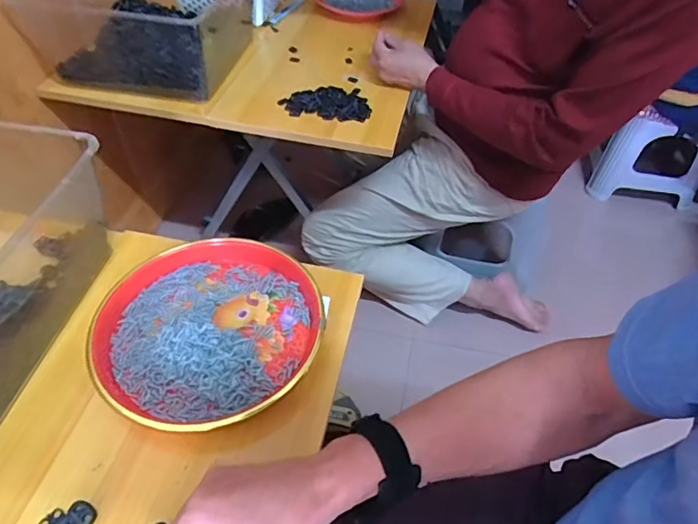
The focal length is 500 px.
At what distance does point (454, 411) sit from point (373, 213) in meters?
0.594

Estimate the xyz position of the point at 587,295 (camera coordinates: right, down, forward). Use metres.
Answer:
(0.563, 0.080, 1.157)

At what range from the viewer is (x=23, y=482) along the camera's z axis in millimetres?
428

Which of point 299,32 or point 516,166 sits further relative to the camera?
point 299,32

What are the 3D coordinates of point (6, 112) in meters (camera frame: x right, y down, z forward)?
(-0.482, -0.212, 0.728)

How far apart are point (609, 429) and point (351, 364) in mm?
695

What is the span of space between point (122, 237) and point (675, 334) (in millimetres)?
557

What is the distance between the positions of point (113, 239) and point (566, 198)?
103.2 centimetres

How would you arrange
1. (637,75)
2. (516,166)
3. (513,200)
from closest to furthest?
(637,75)
(516,166)
(513,200)

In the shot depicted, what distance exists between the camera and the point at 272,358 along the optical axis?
50.6cm

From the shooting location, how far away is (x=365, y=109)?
759mm

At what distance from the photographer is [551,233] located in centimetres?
119.8

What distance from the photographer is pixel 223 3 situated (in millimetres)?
848

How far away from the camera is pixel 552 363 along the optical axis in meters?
0.387

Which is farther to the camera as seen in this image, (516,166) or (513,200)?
(513,200)

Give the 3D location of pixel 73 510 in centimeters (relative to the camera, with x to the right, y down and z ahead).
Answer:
(-21.7, 19.6, 41.4)

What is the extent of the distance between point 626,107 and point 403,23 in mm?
499

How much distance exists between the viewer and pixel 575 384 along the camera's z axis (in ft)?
1.235

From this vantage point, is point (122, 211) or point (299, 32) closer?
point (299, 32)

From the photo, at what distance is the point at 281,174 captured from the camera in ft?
3.485

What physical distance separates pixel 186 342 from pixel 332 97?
474 mm

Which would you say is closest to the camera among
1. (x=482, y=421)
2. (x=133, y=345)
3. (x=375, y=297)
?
(x=482, y=421)

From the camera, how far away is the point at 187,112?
779mm
